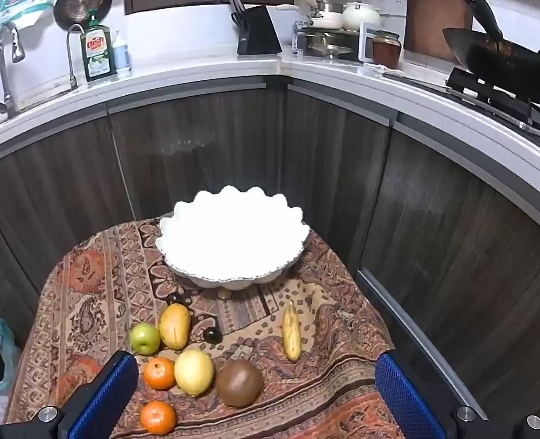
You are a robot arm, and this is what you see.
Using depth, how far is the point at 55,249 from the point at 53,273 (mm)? 199 mm.
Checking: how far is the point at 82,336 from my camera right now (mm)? 383 mm.
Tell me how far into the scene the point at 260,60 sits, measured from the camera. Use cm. 64.4 cm.
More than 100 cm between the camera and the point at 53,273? No.
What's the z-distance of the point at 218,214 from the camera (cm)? 62.8 cm.
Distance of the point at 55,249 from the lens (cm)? 64.7 cm.
